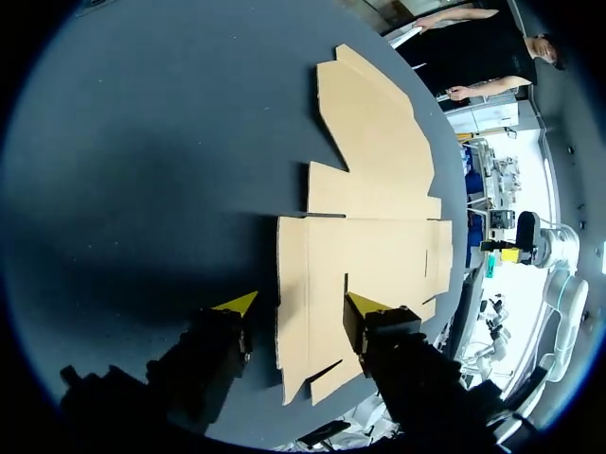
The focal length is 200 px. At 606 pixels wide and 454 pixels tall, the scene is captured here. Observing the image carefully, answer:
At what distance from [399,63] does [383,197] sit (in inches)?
13.74

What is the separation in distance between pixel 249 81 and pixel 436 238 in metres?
0.336

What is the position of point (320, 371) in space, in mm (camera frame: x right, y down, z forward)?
(14, 133, 142)

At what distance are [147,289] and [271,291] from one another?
7.7cm

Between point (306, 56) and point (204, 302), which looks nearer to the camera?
point (204, 302)

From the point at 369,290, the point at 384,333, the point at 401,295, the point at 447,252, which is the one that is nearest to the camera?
the point at 384,333

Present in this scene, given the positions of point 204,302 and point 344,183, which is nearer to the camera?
point 204,302

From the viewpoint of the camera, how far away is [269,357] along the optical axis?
0.117 m

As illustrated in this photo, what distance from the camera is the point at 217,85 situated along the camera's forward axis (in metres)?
0.100

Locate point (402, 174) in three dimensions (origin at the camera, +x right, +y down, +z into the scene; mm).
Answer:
(121, -59, 221)

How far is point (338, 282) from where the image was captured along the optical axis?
15.4 centimetres

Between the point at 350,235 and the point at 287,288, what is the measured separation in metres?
0.070

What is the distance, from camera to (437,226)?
287 millimetres

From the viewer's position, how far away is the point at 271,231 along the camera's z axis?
123mm

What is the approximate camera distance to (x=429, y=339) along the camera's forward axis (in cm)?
32.3

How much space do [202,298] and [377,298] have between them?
162 millimetres

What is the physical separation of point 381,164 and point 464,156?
3754 millimetres

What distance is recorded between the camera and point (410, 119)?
0.849 ft

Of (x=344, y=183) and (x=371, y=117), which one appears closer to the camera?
(x=344, y=183)

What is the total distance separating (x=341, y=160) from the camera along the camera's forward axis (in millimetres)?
161

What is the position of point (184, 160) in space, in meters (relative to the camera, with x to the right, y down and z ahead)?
(-0.067, -0.034, 0.092)

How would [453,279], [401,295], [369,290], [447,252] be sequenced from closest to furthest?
[369,290] → [401,295] → [447,252] → [453,279]

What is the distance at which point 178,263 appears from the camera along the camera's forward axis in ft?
0.294
